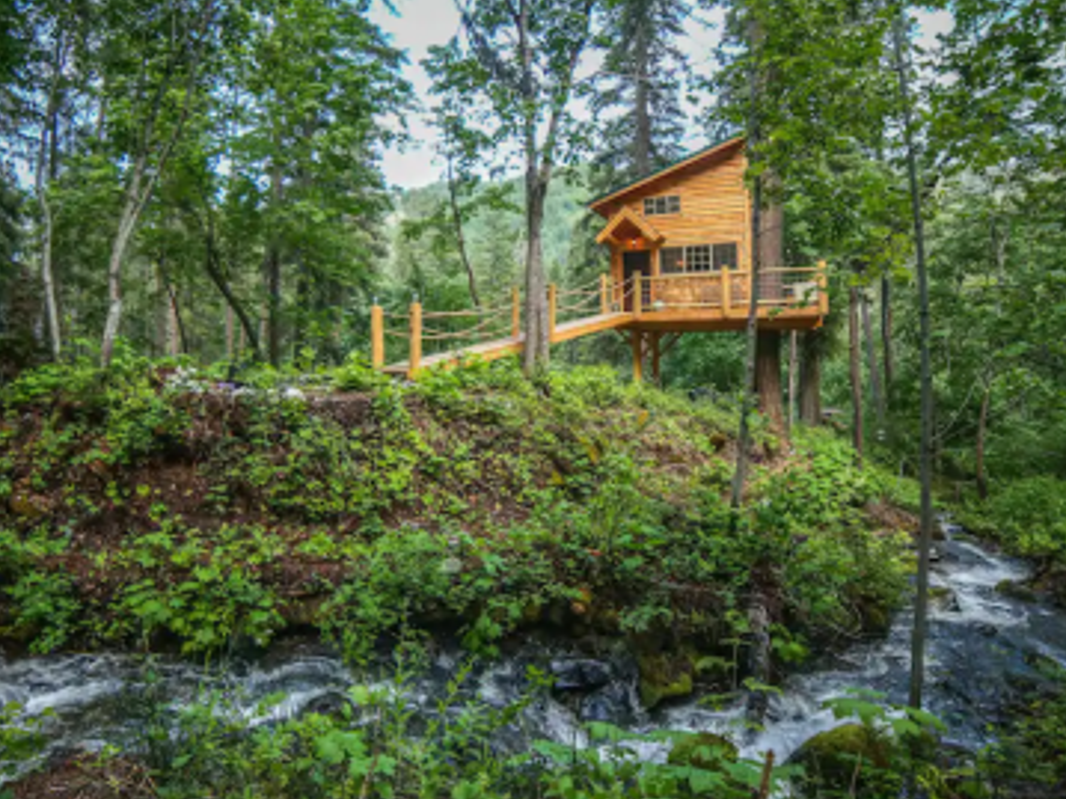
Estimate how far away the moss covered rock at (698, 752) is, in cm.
231.8
